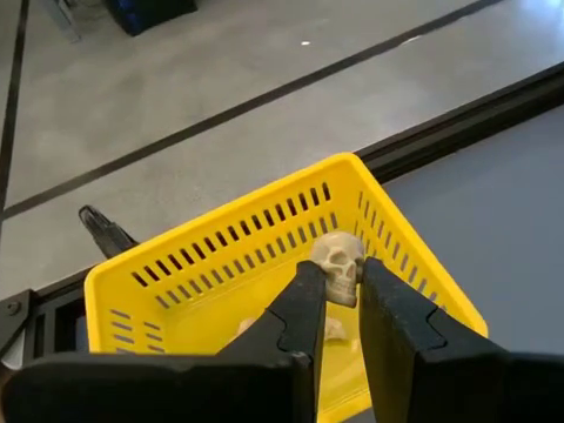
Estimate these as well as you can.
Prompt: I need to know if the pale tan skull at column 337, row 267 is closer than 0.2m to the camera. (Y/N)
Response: Y

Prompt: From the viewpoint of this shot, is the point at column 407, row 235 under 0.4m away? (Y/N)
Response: Y

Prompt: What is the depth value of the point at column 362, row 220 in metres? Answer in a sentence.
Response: As far as I can tell, the point at column 362, row 220 is 0.21m from the camera.

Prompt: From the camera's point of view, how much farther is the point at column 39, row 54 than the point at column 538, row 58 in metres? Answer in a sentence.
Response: In this image, the point at column 39, row 54 is behind the point at column 538, row 58 by roughly 0.90m.

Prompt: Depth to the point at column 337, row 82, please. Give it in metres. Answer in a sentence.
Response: In this image, the depth of the point at column 337, row 82 is roughly 1.59m.

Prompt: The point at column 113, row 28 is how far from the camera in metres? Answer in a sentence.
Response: Looking through the camera, the point at column 113, row 28 is about 2.32m away.

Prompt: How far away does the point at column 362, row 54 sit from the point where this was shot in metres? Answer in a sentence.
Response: Seen from the camera, the point at column 362, row 54 lies at a depth of 1.65m.

